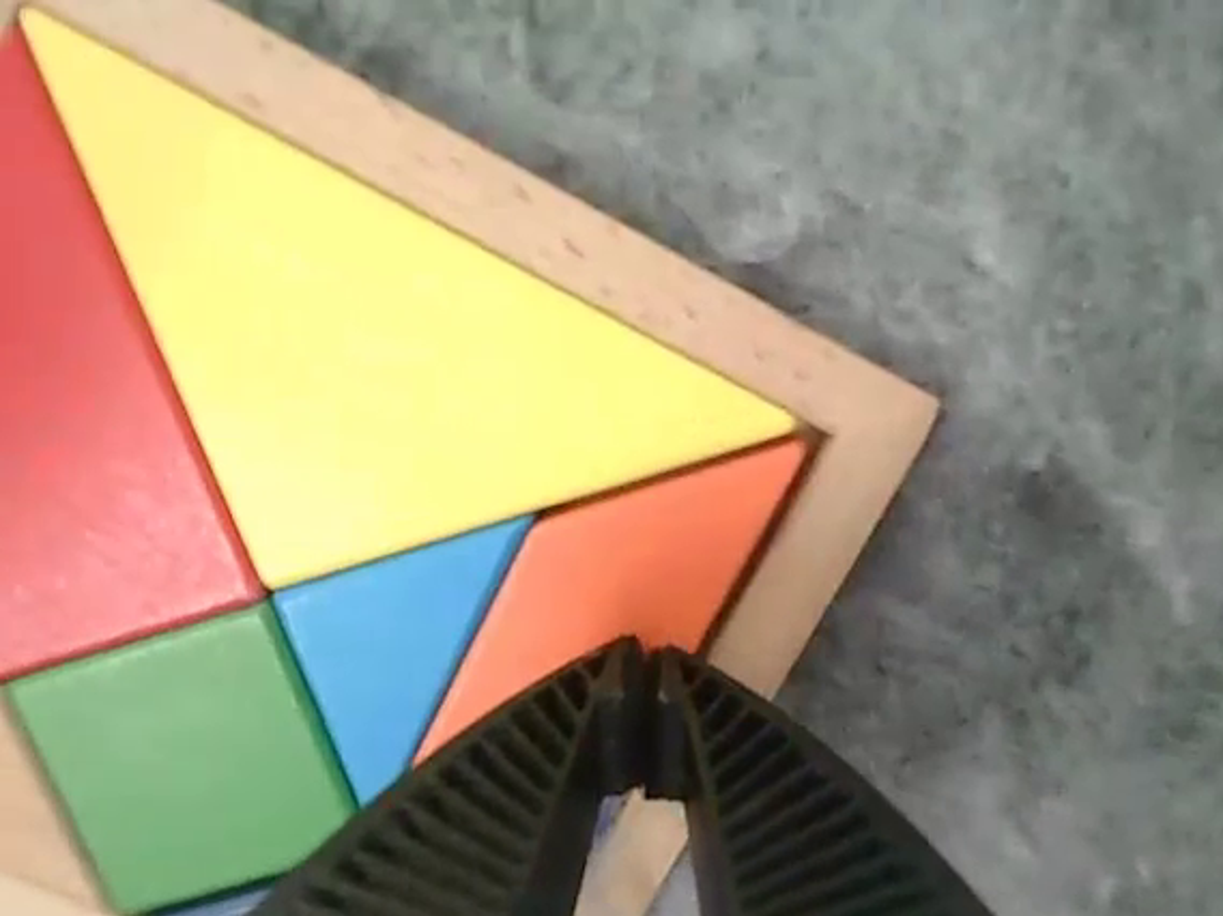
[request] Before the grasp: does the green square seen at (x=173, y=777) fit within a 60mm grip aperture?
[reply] yep
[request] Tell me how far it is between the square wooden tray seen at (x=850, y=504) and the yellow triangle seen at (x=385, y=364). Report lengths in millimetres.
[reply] approx. 61mm
